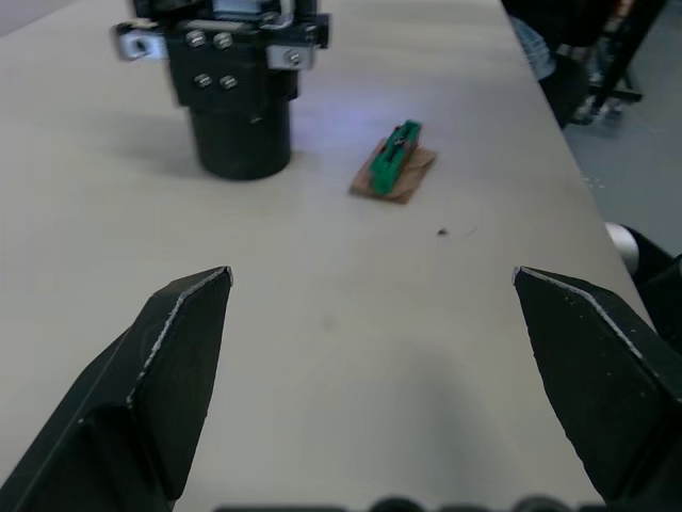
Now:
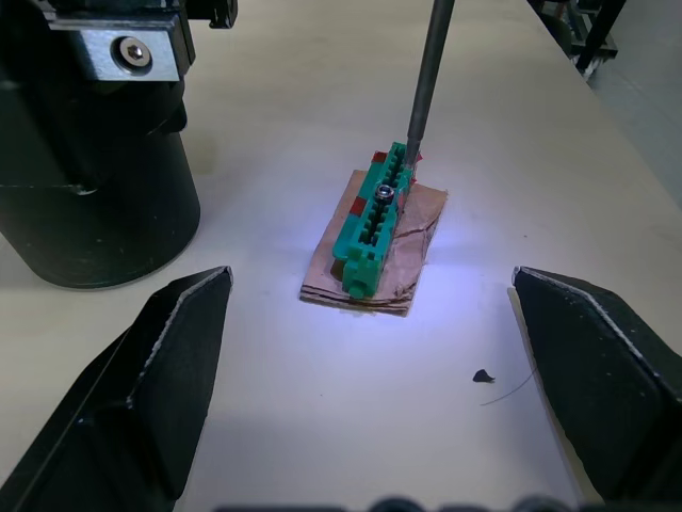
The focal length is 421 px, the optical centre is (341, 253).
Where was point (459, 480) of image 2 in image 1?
[422, 261]
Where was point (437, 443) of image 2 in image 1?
[413, 249]
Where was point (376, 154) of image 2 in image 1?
[396, 127]
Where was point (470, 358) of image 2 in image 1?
[436, 222]
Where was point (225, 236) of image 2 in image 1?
[311, 163]
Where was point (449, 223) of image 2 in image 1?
[436, 167]
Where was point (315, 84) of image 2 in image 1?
[364, 92]
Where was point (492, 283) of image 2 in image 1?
[455, 194]
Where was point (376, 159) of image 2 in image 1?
[396, 130]
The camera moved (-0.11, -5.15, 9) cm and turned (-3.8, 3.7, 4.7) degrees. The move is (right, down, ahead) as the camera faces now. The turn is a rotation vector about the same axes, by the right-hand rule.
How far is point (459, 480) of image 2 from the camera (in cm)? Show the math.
Match in image 1: (422, 261)
Lens distortion: small
Corrected for the turn = (422, 261) rotated by (3.8, -3.7, -4.7) degrees = (393, 228)
Disparity in y = 228 - 480 = -252 px
Pixels from centre = 228 - 253 = -25 px
Depth = (focal length * move down - pixels from centre * move ahead) / disparity = (421 * (-5.15) - (-25) * 9) / (-252) = (-2168.15 - (-225)) / (-252) = -1943.15 / (-252) = 7.7 cm
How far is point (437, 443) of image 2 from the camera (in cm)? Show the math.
Match in image 1: (413, 249)
Lens distortion: small
Corrected for the turn = (413, 249) rotated by (3.8, -3.7, -4.7) degrees = (384, 216)
Disparity in y = 216 - 443 = -227 px
Pixels from centre = 216 - 253 = -37 px
Depth = (focal length * move down - pixels from centre * move ahead) / disparity = (421 * (-5.15) - (-37) * 9) / (-227) = (-2168.15 - (-333)) / (-227) = -1835.15 / (-227) = 8.1 cm
